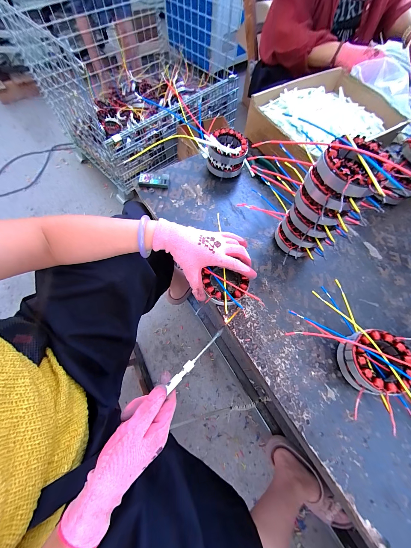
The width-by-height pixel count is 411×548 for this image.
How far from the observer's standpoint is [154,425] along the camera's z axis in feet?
0.84

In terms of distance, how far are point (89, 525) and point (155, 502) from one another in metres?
0.19

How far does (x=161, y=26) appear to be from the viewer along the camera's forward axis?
1.24 meters

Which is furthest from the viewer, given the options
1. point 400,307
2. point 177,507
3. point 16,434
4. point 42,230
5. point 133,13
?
point 133,13

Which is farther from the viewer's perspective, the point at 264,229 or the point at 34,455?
the point at 264,229

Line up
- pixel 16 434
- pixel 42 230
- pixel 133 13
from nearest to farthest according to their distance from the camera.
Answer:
pixel 16 434 → pixel 42 230 → pixel 133 13

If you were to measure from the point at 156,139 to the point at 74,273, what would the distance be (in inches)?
34.98

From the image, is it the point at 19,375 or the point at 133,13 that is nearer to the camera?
the point at 19,375

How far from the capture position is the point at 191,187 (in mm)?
482

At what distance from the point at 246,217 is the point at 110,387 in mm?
454

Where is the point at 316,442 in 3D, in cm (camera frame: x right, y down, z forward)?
(16.3, 24.7, 30.2)

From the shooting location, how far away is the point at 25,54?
94.6 centimetres

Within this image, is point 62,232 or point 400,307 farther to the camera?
point 400,307

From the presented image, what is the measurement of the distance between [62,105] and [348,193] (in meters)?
1.38

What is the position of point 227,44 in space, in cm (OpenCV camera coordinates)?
(12.3, -127.1, 114.1)

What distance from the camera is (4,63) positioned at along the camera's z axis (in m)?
1.43

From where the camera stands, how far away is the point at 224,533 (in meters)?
0.37

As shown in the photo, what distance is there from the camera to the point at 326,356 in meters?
0.35

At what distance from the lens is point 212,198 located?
1.561ft

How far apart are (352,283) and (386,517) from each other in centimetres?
33.9

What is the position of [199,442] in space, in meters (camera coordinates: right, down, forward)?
(-0.022, 0.599, 0.734)

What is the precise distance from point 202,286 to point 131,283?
0.14 metres

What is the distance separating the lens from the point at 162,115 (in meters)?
0.94
